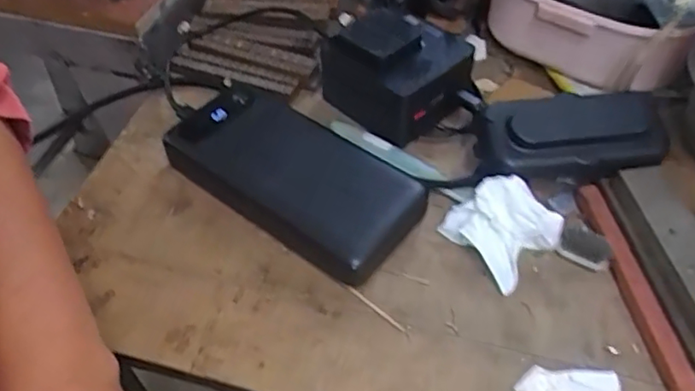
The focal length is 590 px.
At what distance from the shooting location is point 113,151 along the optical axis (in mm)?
389

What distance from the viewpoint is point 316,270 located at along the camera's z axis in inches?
13.02

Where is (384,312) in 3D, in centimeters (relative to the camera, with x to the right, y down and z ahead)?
(2.0, 6.2, 31.4)

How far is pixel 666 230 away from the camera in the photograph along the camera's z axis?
11.97 inches

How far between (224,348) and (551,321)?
170 mm

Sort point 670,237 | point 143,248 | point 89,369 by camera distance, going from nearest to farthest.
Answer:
point 89,369 → point 670,237 → point 143,248

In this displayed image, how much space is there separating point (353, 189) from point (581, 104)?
0.142 m

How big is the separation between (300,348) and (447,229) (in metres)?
0.106

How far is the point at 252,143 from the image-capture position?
0.356 metres

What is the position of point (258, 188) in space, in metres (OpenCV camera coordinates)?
(-0.050, -0.004, 0.332)

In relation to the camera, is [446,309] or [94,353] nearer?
[94,353]

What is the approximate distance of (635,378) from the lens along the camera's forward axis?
28.9 cm

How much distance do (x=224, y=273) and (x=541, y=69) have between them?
26.2 cm

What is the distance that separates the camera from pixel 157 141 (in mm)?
392

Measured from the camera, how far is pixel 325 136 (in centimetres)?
36.7

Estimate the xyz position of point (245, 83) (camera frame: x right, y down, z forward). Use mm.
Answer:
(-71, -78, 414)

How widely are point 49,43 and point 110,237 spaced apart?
0.340m

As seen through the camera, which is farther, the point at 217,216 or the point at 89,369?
the point at 217,216

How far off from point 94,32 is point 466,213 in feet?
1.339

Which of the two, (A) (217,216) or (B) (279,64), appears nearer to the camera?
(A) (217,216)

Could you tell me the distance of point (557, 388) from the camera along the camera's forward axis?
0.914ft

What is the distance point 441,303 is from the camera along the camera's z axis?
31.3 centimetres

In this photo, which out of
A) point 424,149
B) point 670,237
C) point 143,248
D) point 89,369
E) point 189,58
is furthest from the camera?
point 189,58
